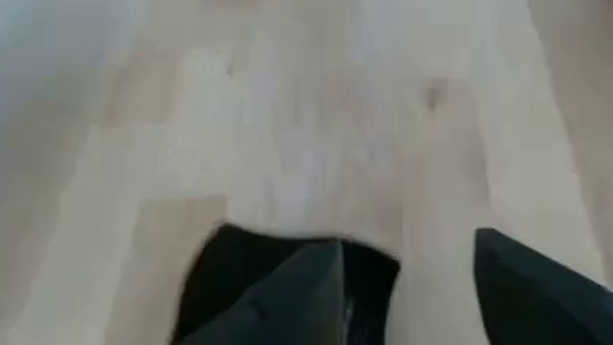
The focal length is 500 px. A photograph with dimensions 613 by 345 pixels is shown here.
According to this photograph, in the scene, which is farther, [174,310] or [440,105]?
[440,105]

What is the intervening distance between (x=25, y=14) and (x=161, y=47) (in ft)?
0.40

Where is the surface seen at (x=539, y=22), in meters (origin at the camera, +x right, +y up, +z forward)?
(0.154, 0.100, 0.315)

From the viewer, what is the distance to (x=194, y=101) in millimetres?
320

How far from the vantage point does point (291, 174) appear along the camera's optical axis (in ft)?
0.92

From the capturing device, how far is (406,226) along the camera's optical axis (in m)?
0.25

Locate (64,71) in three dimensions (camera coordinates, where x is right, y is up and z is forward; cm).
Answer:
(-16.2, 6.8, 35.2)

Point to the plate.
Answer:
[237, 282]

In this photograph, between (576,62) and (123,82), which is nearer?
(576,62)

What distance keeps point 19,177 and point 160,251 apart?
0.11 meters

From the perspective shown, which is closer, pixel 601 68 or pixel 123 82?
pixel 601 68

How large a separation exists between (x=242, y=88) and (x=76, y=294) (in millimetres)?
147

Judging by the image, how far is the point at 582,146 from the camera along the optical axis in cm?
26.0

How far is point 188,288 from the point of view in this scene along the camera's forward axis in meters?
0.25

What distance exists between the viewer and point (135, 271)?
0.26 meters

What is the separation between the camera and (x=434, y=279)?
0.23m

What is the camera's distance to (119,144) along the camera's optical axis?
1.015ft

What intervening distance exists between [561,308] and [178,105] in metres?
0.28
